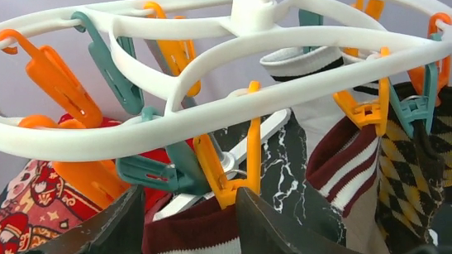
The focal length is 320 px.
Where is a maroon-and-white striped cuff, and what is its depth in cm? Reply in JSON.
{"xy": [342, 162], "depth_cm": 23.5}
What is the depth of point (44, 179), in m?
0.649
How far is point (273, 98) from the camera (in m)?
0.131
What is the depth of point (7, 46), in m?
0.165
